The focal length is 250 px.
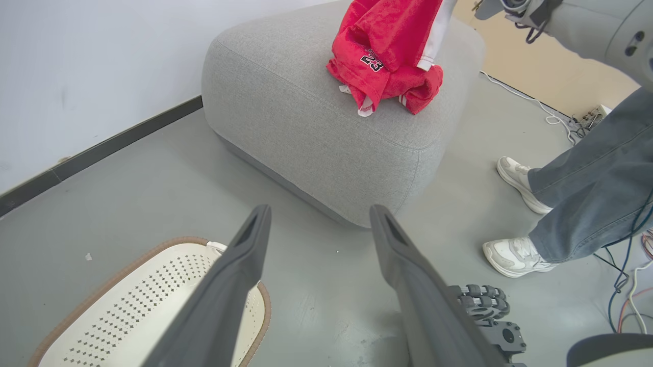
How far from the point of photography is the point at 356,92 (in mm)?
404

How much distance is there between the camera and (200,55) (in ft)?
2.388

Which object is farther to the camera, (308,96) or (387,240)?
(308,96)

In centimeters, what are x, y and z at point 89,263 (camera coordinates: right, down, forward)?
(-48.1, 17.4, 48.2)

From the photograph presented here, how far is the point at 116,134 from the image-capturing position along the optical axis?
0.636m

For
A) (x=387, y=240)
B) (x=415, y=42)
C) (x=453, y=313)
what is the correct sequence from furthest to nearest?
(x=415, y=42)
(x=387, y=240)
(x=453, y=313)

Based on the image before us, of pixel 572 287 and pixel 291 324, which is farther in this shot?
pixel 572 287

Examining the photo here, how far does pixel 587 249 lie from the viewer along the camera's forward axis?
2.038 feet

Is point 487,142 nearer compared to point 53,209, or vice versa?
point 53,209

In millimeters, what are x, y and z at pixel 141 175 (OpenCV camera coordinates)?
(-484, -7, 640)

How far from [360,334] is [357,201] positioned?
0.285 m

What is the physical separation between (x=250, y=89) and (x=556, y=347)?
1.009 metres

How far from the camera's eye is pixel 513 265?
70.8 centimetres

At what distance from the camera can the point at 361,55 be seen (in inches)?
15.30

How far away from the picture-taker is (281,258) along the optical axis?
0.590 meters

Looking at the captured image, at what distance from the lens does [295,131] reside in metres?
0.502

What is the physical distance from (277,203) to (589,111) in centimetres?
216.3

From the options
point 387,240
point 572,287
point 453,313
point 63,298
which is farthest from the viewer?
point 572,287

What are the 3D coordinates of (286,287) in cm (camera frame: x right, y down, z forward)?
(-8.8, 24.4, 55.1)

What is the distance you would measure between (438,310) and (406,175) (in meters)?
0.408

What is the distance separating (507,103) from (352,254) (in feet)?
5.249

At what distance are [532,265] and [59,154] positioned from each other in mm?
1275

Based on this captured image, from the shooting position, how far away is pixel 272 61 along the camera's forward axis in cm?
49.7
